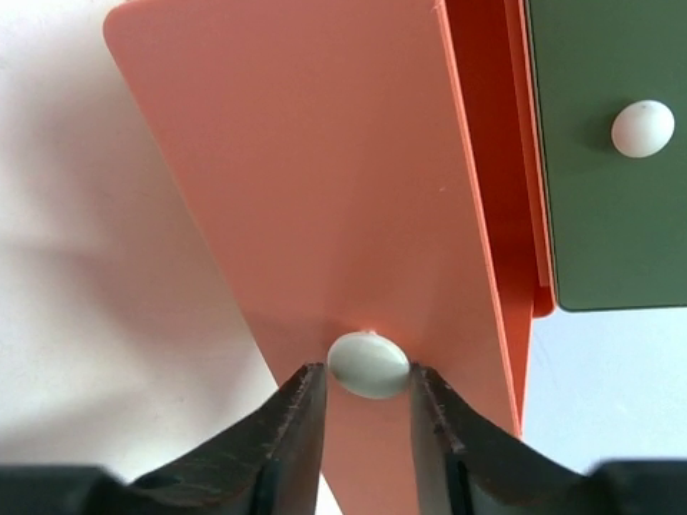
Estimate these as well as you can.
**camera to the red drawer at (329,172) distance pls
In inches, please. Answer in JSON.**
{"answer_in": 4.6}

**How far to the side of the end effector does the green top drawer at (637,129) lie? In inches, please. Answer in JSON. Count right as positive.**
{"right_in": 3.9}

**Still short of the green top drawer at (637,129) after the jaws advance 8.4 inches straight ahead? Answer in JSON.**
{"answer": false}

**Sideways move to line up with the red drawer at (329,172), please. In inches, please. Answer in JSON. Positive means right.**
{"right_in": -0.3}

